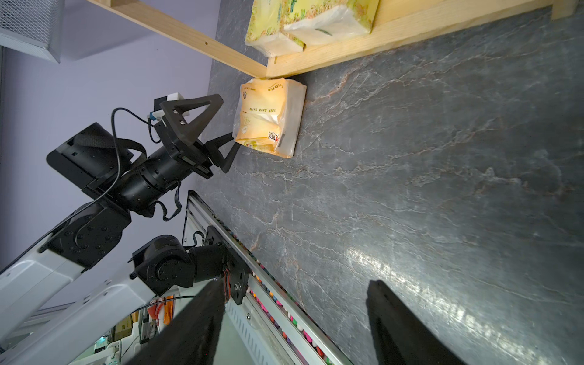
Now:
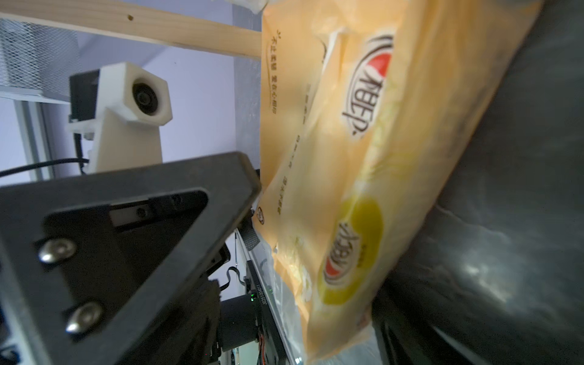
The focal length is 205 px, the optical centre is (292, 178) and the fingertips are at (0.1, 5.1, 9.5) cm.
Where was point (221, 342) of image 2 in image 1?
[196, 272]
